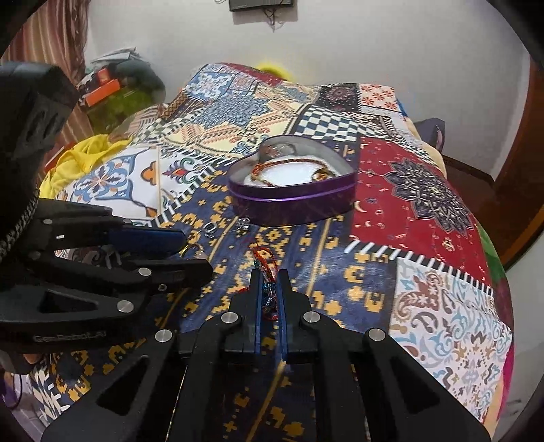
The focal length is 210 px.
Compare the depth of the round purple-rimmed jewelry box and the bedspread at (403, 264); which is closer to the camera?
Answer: bedspread
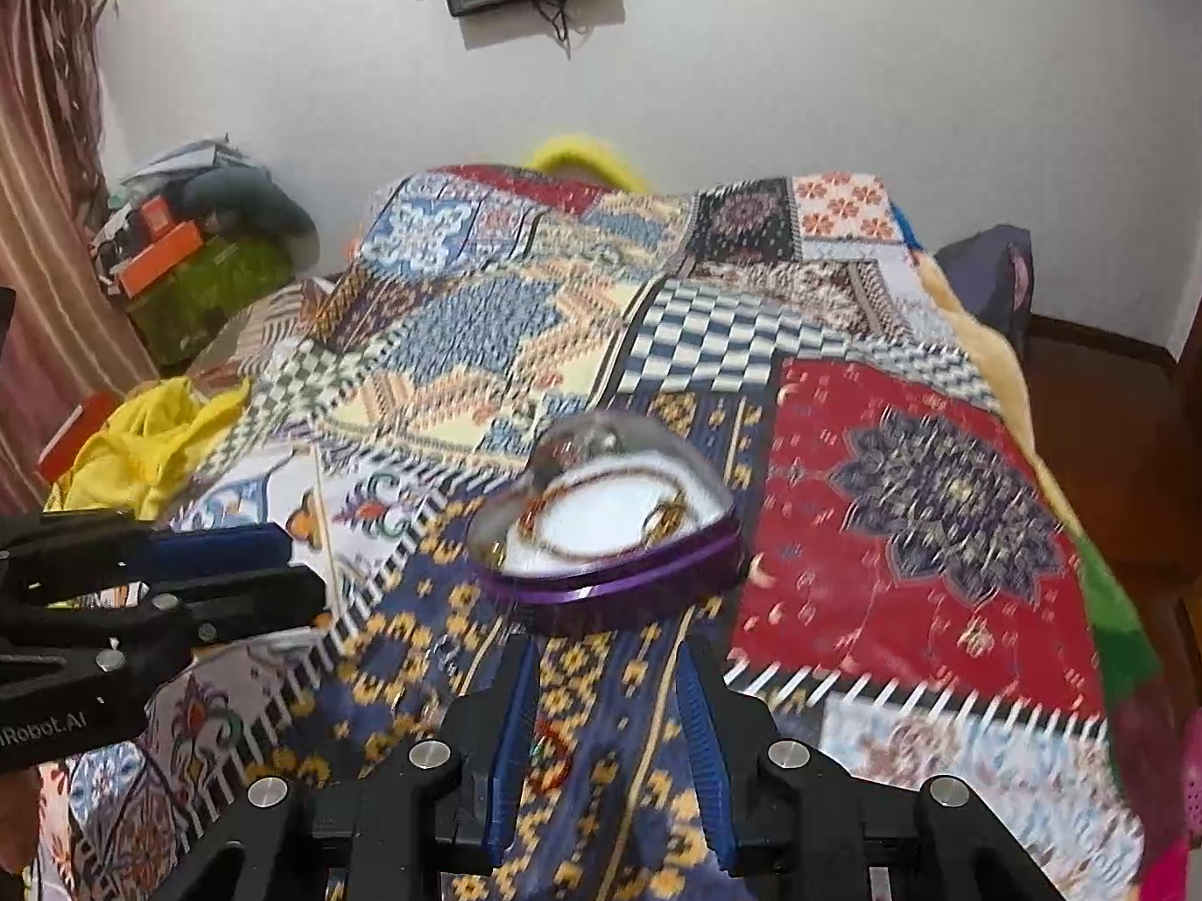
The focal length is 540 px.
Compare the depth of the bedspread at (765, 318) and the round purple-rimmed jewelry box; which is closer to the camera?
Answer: round purple-rimmed jewelry box
